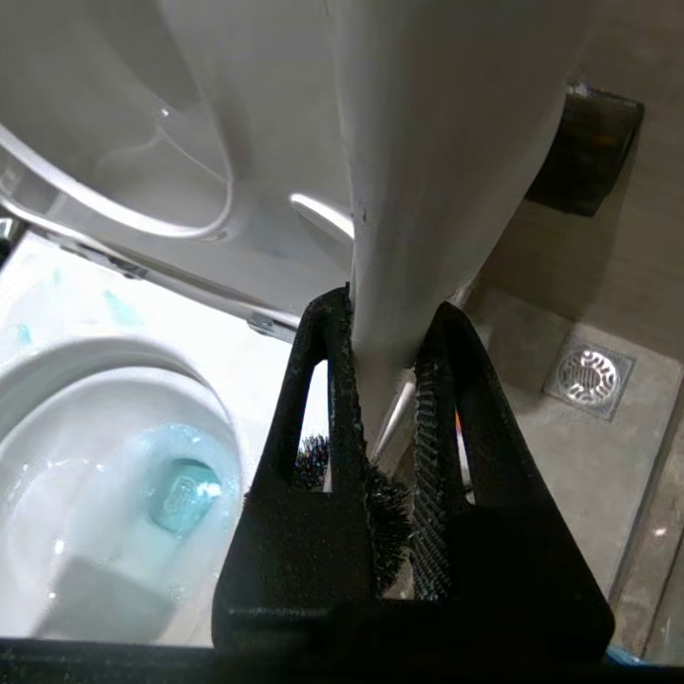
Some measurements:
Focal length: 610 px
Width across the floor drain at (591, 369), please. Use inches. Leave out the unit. 3.8
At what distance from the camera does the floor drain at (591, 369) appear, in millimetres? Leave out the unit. 876
